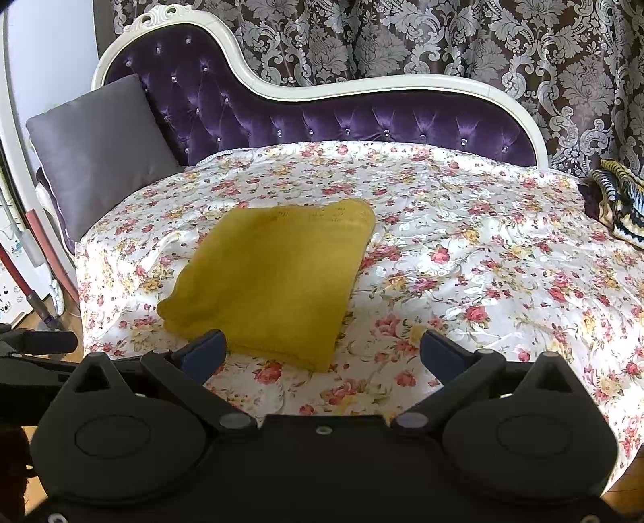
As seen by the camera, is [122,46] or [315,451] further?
[122,46]

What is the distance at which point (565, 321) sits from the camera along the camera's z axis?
24.9 centimetres

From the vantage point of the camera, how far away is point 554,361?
2.77 inches

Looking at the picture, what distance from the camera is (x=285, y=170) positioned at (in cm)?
60.0

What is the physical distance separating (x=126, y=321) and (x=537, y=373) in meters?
0.392

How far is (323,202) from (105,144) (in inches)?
22.30

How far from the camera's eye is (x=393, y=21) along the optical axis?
0.497 metres

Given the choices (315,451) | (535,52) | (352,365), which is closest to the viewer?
(315,451)

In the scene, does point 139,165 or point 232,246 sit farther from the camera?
point 139,165

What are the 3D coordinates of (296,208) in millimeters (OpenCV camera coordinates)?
(-42, -80, 420)

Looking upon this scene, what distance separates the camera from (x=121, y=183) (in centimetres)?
58.4

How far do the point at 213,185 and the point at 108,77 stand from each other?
1.899 feet

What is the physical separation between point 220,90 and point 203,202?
0.424 meters

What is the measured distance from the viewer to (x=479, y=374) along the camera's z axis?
0.241ft

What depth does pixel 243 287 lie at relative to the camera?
31.6cm

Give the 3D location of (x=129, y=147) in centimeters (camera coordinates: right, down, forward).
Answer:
(-49.0, -29.1, 59.0)

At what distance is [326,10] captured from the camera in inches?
20.74
